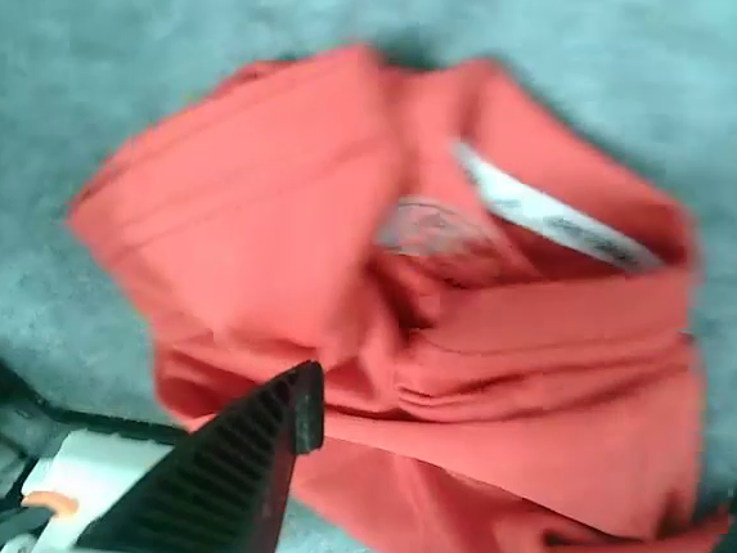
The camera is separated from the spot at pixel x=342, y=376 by 16 centimetres.
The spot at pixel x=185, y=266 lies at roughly 14 centimetres from the camera.
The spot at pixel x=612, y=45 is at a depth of 12 centimetres.
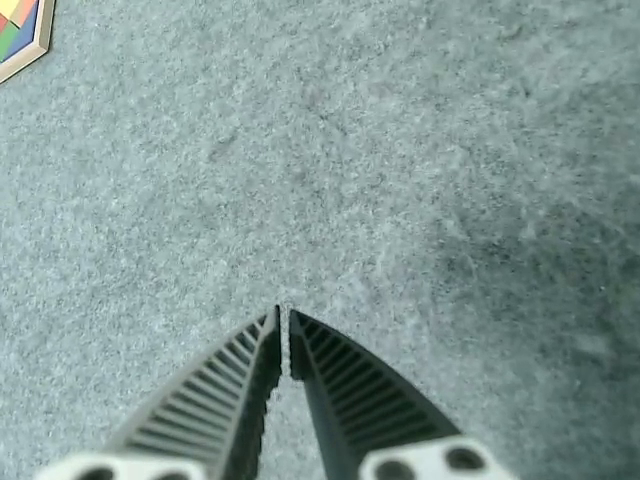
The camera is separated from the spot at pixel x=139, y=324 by 28 centimetres.
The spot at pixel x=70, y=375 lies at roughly 30 centimetres from the camera.
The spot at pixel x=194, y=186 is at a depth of 29 centimetres.
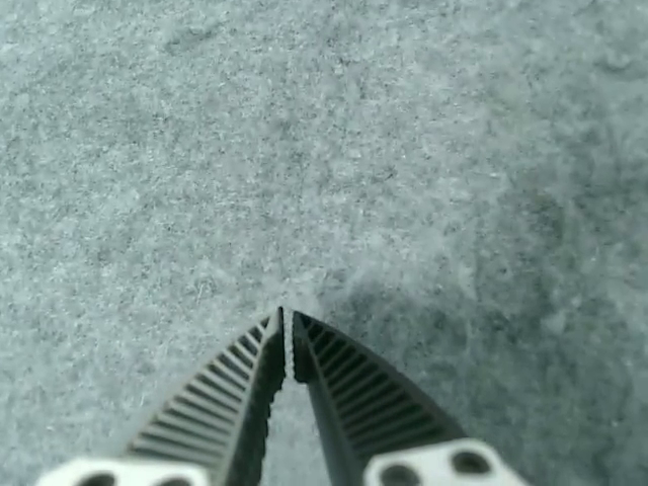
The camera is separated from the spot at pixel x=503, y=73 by 17 centimetres.
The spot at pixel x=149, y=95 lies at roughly 20 centimetres from the camera.
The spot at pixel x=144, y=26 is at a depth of 21 centimetres.
